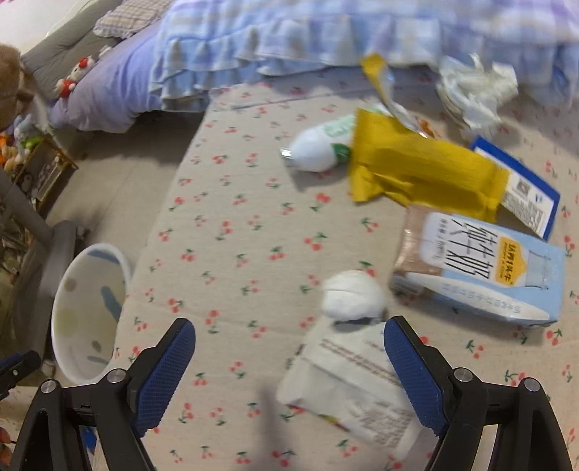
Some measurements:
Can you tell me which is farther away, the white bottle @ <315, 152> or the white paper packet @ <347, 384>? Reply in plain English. Between the white bottle @ <315, 152> and the white paper packet @ <347, 384>, the one lying at greater depth is the white bottle.
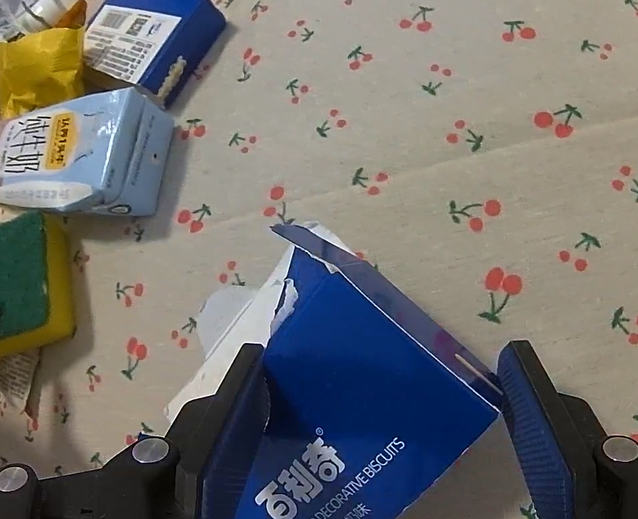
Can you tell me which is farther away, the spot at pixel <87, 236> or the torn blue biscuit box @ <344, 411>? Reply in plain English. Between the spot at pixel <87, 236> and the torn blue biscuit box @ <344, 411>, the one lying at greater depth is the spot at pixel <87, 236>.
